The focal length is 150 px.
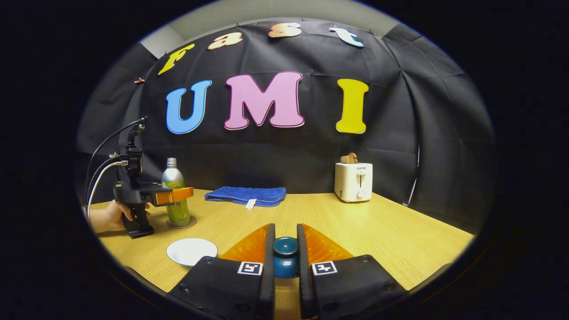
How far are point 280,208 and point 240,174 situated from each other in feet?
1.061

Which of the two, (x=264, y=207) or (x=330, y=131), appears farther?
(x=330, y=131)

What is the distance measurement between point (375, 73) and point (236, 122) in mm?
825

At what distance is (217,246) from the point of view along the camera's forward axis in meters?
0.236

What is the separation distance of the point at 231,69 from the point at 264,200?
79.3 cm

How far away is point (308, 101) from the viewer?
24.33 inches

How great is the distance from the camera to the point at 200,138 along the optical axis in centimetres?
67.0

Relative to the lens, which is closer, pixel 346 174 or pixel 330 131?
pixel 346 174

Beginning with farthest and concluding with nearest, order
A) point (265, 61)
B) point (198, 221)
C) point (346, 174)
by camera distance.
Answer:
1. point (265, 61)
2. point (346, 174)
3. point (198, 221)

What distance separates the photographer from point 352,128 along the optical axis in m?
0.627

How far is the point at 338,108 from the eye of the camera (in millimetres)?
614

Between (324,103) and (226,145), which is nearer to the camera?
(324,103)

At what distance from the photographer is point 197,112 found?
0.626 m

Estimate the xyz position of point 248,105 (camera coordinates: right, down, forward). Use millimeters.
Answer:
(-182, -324, 632)

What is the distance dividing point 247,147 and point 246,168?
120 mm

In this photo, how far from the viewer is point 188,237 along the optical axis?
244 millimetres

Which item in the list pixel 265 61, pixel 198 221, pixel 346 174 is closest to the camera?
pixel 198 221

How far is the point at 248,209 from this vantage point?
51.5 cm

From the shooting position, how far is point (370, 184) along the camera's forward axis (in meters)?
0.480

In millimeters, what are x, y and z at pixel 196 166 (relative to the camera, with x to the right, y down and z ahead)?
(-513, 18, 710)

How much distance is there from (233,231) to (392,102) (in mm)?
932

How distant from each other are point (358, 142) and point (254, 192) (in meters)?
0.592

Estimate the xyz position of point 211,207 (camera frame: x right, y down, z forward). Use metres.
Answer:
(-0.298, 0.201, 0.501)
